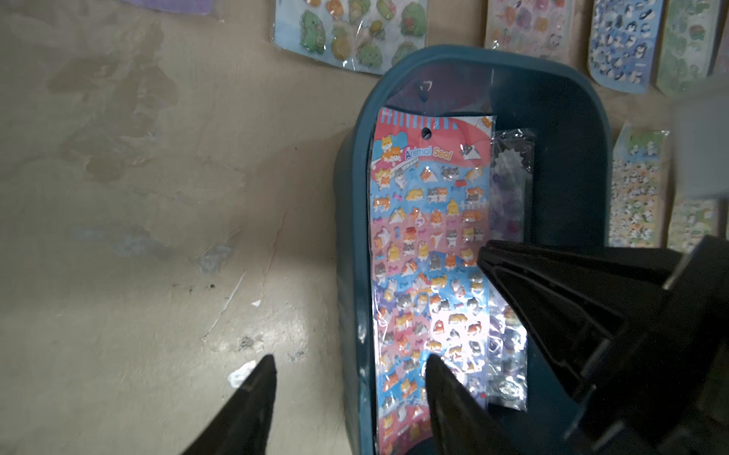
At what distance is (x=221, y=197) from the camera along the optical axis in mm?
139

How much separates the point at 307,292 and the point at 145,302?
8.3cm

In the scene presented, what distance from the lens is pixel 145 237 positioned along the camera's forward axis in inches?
5.10

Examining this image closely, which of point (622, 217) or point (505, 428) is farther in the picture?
point (622, 217)

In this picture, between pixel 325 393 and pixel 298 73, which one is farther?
pixel 325 393

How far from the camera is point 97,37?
0.382ft

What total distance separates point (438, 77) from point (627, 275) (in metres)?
0.13

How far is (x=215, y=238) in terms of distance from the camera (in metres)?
0.14

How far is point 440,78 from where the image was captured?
0.13 metres

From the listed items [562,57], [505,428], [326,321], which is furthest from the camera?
[562,57]

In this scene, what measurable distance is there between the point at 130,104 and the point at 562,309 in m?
0.24

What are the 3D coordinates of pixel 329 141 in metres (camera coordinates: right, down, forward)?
(-0.014, -0.045, 0.156)

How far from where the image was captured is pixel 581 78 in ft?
0.45

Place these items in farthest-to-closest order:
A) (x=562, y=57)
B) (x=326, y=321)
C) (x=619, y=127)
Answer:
1. (x=619, y=127)
2. (x=562, y=57)
3. (x=326, y=321)

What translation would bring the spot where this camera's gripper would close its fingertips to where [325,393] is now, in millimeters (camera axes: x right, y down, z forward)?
(-18, 58, 75)

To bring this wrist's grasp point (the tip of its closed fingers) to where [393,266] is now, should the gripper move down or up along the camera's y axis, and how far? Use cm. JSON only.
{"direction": "up", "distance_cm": 2.3}

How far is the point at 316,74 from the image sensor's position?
0.492 feet

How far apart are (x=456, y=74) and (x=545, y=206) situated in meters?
0.12

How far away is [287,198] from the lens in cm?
15.1

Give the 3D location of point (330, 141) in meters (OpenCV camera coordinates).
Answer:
(-0.013, -0.045, 0.156)

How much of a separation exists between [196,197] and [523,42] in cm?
25.9

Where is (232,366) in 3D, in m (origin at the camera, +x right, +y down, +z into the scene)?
(-0.070, 0.080, 0.149)

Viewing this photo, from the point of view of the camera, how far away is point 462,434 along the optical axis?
7.2 cm

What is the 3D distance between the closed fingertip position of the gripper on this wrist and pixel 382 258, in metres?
0.07

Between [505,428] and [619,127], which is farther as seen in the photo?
[619,127]

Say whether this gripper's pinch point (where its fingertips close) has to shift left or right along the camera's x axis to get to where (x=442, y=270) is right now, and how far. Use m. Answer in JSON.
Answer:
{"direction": "right", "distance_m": 0.063}

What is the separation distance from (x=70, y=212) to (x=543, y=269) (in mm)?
240
